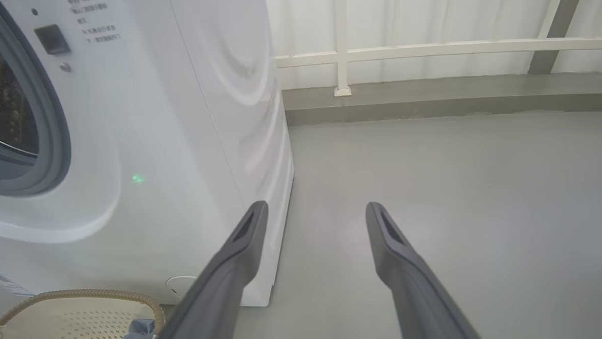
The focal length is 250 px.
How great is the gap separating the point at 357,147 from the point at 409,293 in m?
0.855

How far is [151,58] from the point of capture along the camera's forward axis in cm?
20.1

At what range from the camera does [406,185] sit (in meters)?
0.697

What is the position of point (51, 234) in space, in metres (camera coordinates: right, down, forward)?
(-0.378, 0.098, 0.366)

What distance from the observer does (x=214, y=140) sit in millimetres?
286

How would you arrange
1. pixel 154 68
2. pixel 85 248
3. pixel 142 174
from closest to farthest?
1. pixel 154 68
2. pixel 142 174
3. pixel 85 248

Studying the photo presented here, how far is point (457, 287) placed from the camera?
0.440 metres

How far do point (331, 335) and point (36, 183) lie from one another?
1.594 feet

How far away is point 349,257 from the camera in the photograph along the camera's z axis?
20.79 inches

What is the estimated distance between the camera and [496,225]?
543 millimetres

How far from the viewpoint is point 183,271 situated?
1.243 feet

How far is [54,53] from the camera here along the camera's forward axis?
0.721ft

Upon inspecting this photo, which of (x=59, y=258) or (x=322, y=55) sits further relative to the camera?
(x=322, y=55)

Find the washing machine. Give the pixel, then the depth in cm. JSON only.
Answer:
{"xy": [188, 112], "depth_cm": 23.9}

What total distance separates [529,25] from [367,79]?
0.647 metres

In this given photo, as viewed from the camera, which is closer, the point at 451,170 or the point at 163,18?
the point at 163,18

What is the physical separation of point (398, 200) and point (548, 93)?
0.851 metres

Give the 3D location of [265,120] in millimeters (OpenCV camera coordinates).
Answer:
(-71, -94, 499)
